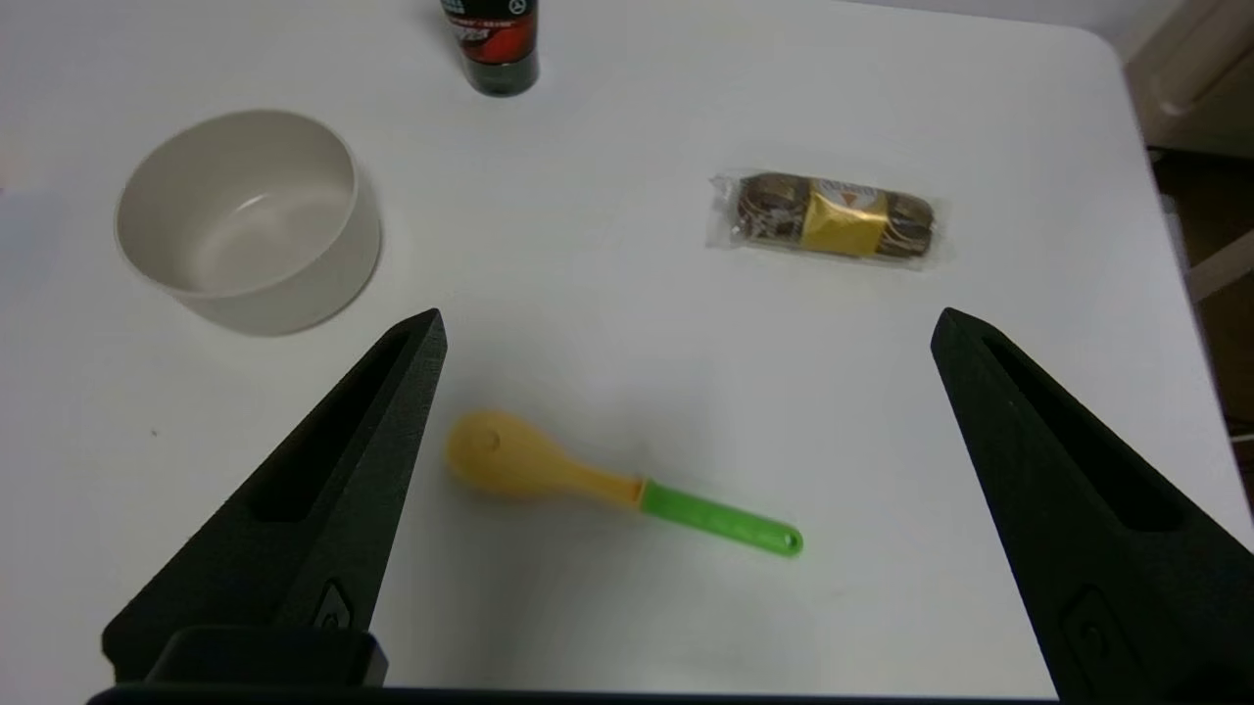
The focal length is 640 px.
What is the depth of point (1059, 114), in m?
0.427
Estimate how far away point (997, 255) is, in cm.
37.6
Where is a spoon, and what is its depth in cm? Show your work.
Pixel: (607, 485)
Edge pixels: (447, 440), (793, 527)
Size in pixels = √((793 − 447)² + (527 − 440)²) = 357 px
Actual size ≈ 16.6 cm
Distance = focal length × actual size / size in pixels = 640 × 16.6 / 357 = 29.8 cm
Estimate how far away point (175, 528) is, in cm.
28.8
